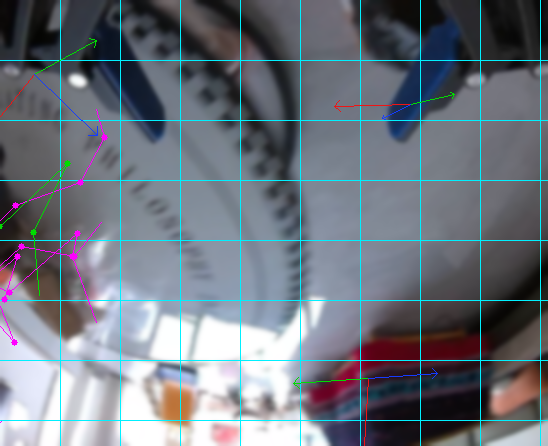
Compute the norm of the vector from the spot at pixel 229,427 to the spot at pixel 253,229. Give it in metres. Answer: 3.221
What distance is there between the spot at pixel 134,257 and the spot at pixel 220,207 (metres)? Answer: 0.145
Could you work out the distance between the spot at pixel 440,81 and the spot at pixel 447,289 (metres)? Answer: 1.280
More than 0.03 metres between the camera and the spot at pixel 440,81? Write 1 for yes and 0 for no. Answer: 1
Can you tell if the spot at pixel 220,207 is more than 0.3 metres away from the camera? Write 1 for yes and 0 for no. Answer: 0
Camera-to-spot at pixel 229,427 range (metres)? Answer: 2.441
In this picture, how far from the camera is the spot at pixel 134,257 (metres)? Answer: 0.300
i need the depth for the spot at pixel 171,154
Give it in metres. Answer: 0.205
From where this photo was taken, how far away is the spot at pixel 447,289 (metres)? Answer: 1.049
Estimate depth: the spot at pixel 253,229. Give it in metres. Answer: 0.257
